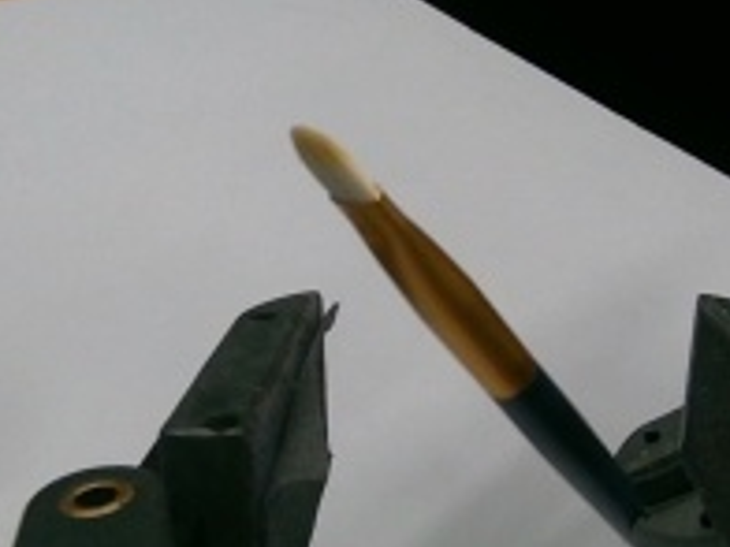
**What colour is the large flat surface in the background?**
The surface is a pale grey or white.

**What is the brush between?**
The brush is between the two dark gripper jaws.

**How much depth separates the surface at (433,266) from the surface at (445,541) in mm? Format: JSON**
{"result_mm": 138}

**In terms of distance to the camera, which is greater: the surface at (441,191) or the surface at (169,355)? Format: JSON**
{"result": "surface at (441,191)"}

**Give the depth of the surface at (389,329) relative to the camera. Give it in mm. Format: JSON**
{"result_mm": 293}

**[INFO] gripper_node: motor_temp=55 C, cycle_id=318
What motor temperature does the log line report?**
The log line reports a motor temperature of 55 C.

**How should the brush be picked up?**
Grip the handle, not the bristles.

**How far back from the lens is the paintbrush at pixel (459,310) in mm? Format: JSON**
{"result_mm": 95}

